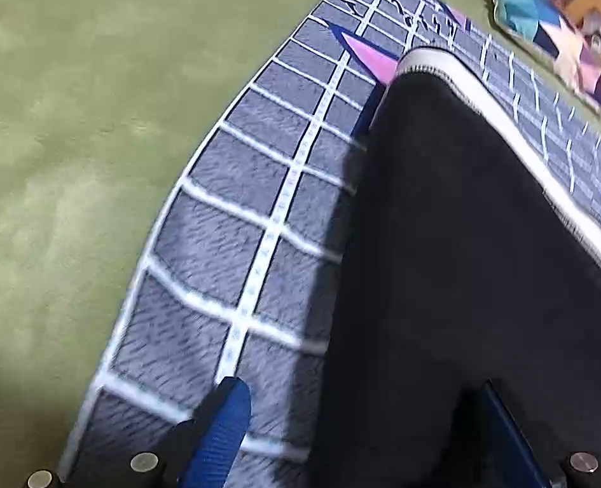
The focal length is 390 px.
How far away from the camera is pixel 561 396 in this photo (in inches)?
5.58

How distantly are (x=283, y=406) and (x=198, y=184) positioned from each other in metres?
0.09

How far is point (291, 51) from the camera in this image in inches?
8.98

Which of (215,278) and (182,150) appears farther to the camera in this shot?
(182,150)

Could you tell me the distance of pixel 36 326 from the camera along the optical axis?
9.7 cm

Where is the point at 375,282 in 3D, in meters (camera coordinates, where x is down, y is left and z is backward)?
(0.013, -0.025, -0.131)

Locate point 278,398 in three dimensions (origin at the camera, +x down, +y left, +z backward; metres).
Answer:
(0.048, 0.008, -0.115)

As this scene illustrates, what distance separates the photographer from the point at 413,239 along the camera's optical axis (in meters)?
0.14

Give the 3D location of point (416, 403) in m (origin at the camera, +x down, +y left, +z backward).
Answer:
(0.051, -0.036, -0.113)

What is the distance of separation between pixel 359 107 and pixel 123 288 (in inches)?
6.69

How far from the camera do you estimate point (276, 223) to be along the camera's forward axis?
0.15 metres

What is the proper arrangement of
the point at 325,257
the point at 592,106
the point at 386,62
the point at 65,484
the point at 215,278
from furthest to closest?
the point at 592,106 → the point at 386,62 → the point at 325,257 → the point at 215,278 → the point at 65,484

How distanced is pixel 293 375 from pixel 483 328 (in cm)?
7.6

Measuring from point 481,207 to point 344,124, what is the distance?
87mm

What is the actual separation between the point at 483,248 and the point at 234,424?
0.12 meters

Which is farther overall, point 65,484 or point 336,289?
point 336,289

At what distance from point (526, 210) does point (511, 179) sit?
19 millimetres

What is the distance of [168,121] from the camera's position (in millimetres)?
161

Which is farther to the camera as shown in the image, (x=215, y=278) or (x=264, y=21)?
(x=264, y=21)

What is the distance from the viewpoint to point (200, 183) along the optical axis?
0.15 m

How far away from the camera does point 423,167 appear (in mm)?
161

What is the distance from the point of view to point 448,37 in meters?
0.34

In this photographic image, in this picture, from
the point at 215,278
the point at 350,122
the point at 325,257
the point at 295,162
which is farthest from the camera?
the point at 350,122
